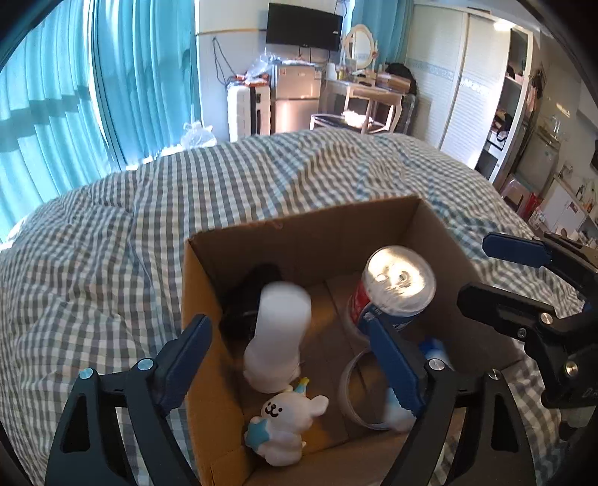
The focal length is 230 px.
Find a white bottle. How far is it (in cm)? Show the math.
Pixel: (271, 360)
Edges: (254, 333), (300, 342)
Span in pixels = √((300 - 254)² + (342 - 333)²) = 47 px
True span ≈ 3.2 cm
Depth = focal length · true span / span in pixels = 230 · 3.2 / 47 = 15.7 cm
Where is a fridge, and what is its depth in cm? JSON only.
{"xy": [295, 83], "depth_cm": 143.9}
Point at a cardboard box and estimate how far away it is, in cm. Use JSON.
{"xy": [320, 250], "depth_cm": 21.7}
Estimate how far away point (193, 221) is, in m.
0.31
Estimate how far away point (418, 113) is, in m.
1.96
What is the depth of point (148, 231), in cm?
28.2
